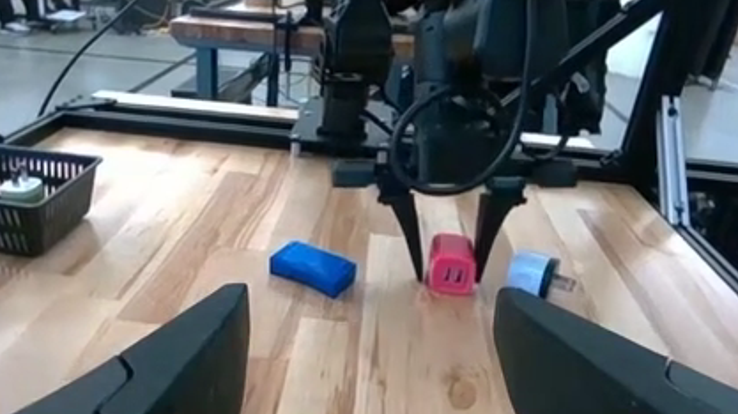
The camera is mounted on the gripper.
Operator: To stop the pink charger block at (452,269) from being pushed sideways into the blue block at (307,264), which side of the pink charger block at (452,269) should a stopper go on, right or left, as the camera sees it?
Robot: left
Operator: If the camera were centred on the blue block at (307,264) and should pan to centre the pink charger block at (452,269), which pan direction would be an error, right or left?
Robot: left
